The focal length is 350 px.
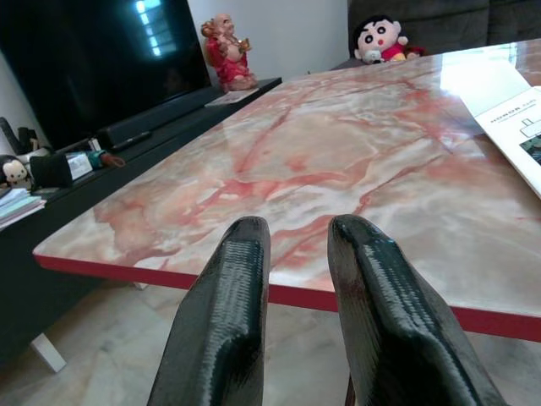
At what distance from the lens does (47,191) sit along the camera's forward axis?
1061mm

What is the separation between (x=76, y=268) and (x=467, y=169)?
1.276ft

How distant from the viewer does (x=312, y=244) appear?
10.62 inches

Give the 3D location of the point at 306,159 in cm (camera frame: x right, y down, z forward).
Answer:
(4.2, -5.2, 42.7)

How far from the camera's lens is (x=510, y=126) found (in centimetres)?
33.1

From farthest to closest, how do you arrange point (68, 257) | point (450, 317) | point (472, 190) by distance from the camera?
point (68, 257), point (472, 190), point (450, 317)

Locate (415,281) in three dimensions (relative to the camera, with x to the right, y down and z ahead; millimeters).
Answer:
(28, 15, 66)

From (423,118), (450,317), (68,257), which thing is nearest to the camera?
(450,317)

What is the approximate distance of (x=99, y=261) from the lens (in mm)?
321

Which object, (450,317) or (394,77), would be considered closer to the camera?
(450,317)

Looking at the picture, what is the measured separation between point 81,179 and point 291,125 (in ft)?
2.745

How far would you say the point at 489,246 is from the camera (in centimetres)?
22.5

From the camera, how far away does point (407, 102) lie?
0.544 m

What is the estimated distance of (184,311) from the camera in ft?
0.209

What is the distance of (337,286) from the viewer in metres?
0.095

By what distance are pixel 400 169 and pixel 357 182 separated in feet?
0.153

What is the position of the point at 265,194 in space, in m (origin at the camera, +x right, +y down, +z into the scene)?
(-0.007, -0.008, 0.368)

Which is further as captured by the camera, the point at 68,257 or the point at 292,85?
the point at 292,85

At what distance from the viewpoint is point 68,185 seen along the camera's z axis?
3.496 feet

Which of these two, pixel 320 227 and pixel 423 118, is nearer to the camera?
pixel 320 227

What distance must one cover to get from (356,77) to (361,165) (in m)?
0.520

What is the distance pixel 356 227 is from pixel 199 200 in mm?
323

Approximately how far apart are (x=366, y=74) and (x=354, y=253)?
2.784 ft
